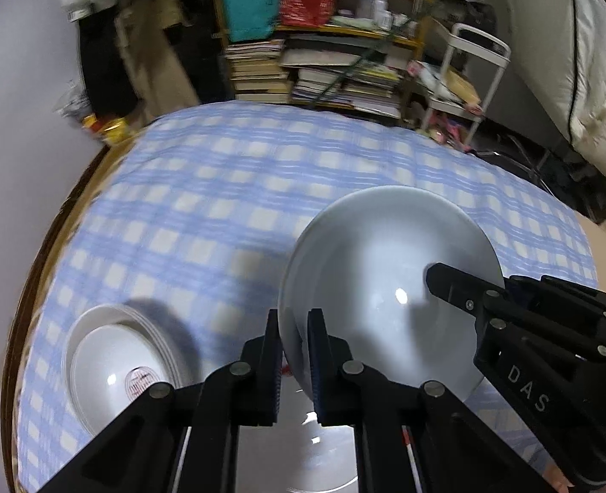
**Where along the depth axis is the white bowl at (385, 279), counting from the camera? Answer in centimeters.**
14.5 cm

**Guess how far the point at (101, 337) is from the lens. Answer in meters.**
0.173 m

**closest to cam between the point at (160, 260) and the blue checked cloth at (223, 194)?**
the point at (160, 260)

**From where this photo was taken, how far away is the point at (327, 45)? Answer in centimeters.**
74.7 cm

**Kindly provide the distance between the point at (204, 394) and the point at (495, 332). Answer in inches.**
3.9 in

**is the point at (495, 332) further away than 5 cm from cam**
yes

